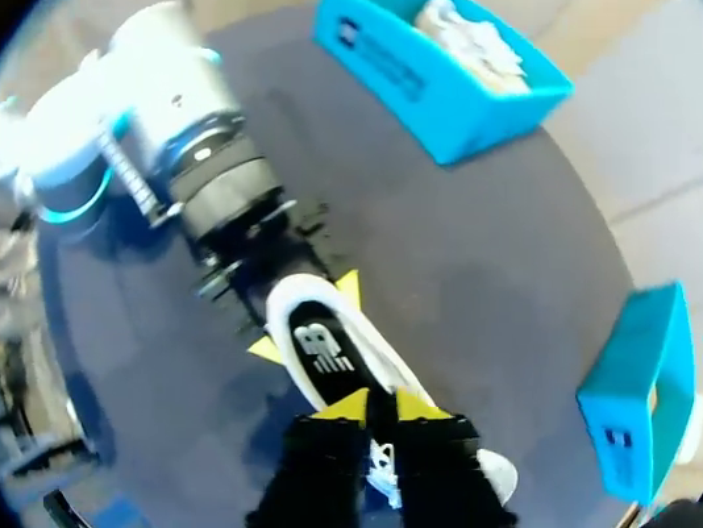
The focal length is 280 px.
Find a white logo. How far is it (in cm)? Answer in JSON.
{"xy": [316, 340], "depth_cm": 23.7}
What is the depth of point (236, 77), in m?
0.307
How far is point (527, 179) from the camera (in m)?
0.396
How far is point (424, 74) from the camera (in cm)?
26.0
